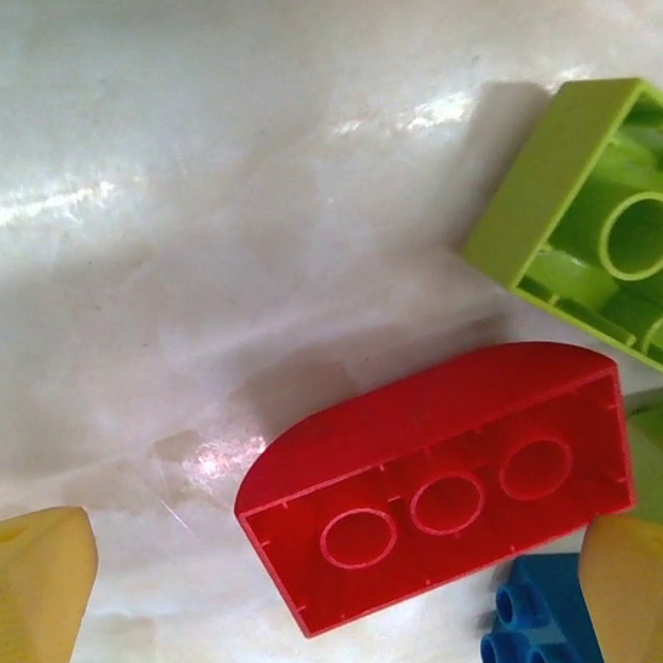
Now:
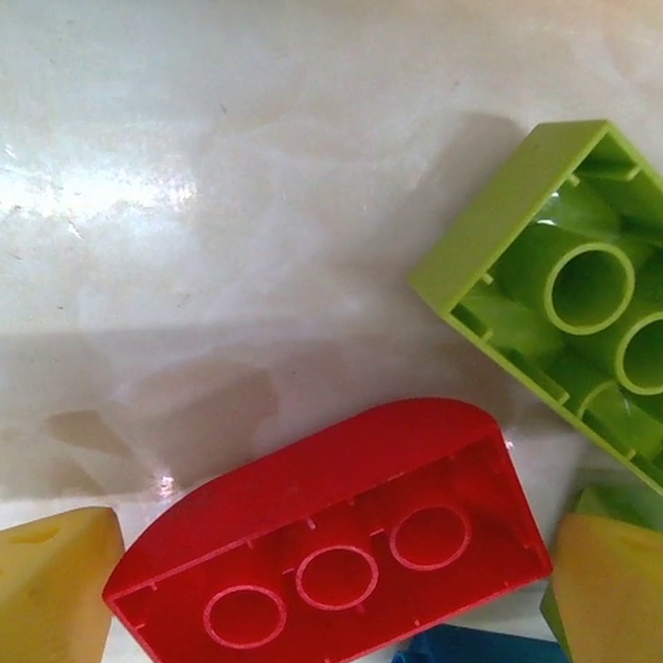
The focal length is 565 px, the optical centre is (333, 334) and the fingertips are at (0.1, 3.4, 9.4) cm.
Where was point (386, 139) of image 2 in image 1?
[417, 127]
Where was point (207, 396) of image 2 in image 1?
[290, 394]
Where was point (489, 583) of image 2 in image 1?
[579, 514]
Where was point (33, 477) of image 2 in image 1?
[150, 497]
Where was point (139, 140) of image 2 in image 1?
[186, 178]
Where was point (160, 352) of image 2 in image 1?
[242, 366]
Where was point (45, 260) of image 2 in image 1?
[123, 307]
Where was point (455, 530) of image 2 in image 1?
[557, 463]
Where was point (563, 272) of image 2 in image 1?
[615, 226]
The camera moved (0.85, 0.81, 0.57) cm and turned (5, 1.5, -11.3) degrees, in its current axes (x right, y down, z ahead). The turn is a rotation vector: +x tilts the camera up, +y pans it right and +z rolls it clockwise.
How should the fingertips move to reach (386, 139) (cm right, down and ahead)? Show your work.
In image 1: (417, 127)
Lens distortion: small
Without the rotation = (417, 127) rotated by (-5, -1.5, 11.3) degrees = (433, 200)
Parallax in y = 200 - 139 = 61 px
Pixels from centre = 200 - 334 = -134 px
Depth = (focal length × move down - pixels from centre × move ahead) / parallax = (565 × 0.81 - (-134) × 0.57) / 61 = (457.65 - (-76.38)) / 61 = 534.03 / 61 = 8.8 cm
Right of the camera = (x - centre x) × depth / focal length = (386 - 333) × 8.8 / 565 = 0.8 cm
Down from the camera = (y - centre y) × depth / focal length = (139 - 334) × 8.8 / 565 = -3.0 cm
From the fingertips = (right, down, depth) - fingertips = (0.8, -3.0, 8.8) - (0.1, 3.4, 9.4) = (0.7, -6.4, -0.6) cm
Between the fingers? no
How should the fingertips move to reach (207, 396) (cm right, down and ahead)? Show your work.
In image 1: (290, 394)
Lens distortion: small
Without the rotation = (290, 394) rotated by (-5, -1.5, 11.3) degrees = (259, 433)
Parallax in x = 259 - 207 = 52 px
Pixels from centre = 259 - 333 = -74 px
Depth = (focal length × move right - pixels from centre × move ahead) / parallax = (565 × 0.85 - (-74) × 0.57) / 52 = (480.25 - (-42.18)) / 52 = 522.43 / 52 = 10.0 cm
Right of the camera = (x - centre x) × depth / focal length = (207 - 333) × 10.0 / 565 = -2.2 cm
Down from the camera = (y - centre y) × depth / focal length = (396 - 334) × 10.0 / 565 = 1.1 cm
From the fingertips = (right, down, depth) - fingertips = (-2.2, 1.1, 10.0) - (0.1, 3.4, 9.4) = (-2.3, -2.3, 0.6) cm
Between the fingers? no
